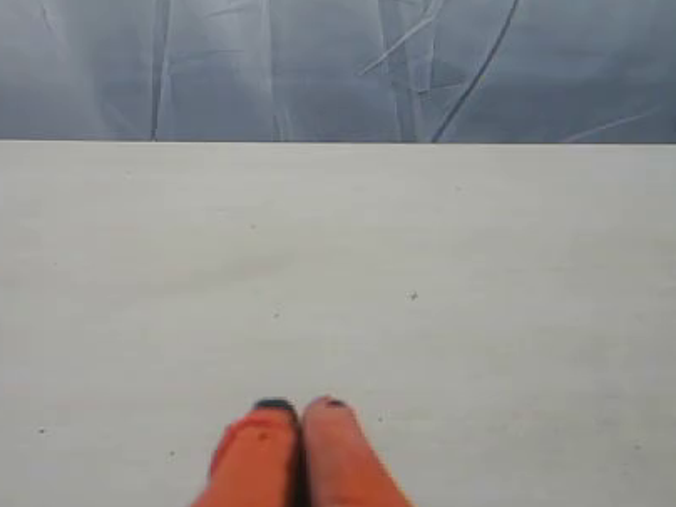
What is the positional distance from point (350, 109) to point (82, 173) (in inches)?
11.38

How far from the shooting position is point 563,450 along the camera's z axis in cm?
38.9

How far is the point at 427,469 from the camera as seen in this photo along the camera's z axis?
1.230 feet

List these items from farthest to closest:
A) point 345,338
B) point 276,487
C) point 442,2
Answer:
point 442,2, point 345,338, point 276,487

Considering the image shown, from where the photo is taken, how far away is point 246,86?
795 mm

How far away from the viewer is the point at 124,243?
0.538 meters

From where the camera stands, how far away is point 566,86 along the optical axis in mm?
806

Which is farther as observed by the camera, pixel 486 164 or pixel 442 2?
pixel 442 2

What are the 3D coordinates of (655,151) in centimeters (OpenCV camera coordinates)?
(26.0, -8.4, 69.5)

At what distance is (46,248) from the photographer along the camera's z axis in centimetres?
52.9

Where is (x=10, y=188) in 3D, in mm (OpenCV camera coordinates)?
(-244, -49, 604)

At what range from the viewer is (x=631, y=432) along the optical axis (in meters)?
0.402

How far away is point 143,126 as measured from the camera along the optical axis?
31.92 inches

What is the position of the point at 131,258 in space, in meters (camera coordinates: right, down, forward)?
(-0.133, 0.003, 0.522)

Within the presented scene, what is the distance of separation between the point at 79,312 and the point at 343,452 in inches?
15.74

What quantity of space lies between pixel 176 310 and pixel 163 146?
243 millimetres

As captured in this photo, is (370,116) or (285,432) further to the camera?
(370,116)

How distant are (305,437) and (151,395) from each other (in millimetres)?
323

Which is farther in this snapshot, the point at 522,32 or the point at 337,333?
the point at 522,32

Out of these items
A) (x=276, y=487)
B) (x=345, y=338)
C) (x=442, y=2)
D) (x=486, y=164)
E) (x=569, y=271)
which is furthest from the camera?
(x=442, y=2)

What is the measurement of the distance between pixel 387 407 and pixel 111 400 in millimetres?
137

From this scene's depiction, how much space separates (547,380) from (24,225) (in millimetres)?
356

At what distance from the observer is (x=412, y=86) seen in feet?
2.630
